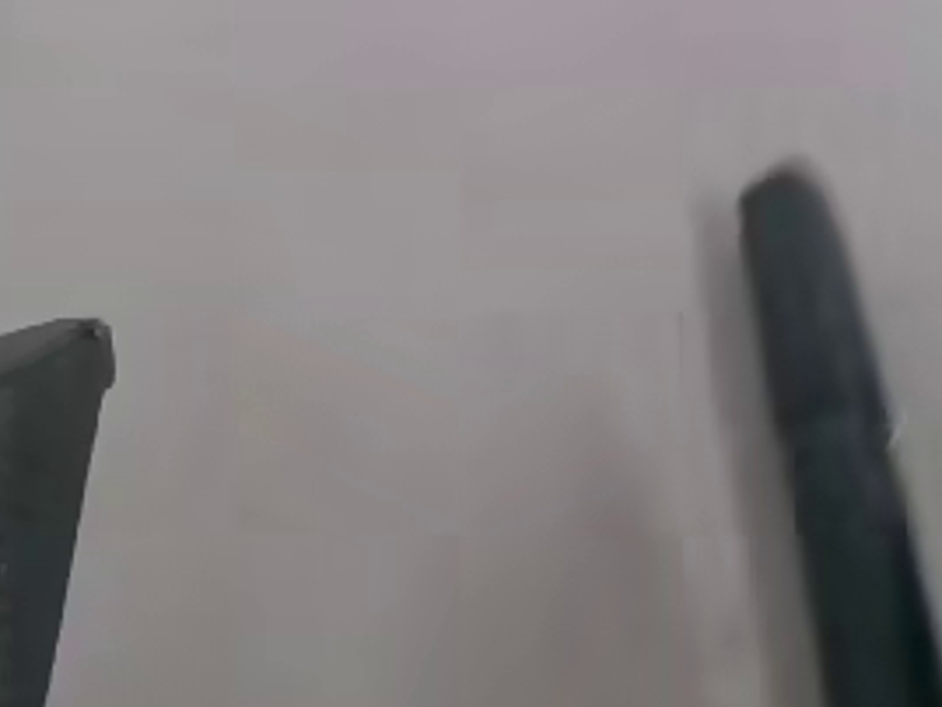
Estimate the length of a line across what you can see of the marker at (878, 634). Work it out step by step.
True size ~ 1.1 cm
Opposite edges: (817, 647), (934, 624)
Apparent size = sqrt((934 - 817)**2 + (647 - 624)**2) = 119 px
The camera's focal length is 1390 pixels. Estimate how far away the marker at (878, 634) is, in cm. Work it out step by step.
Distance from the camera = focal length * true size / apparent size = 1390 * 1.1 / 119 = 12.8 cm
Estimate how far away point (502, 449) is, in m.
0.132
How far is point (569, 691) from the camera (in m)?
0.117
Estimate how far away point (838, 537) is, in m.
0.129
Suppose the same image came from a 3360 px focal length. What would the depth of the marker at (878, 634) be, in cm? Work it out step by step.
Distance from the camera = focal length * true size / apparent size = 3360 * 1.1 / 119 = 31.1 cm
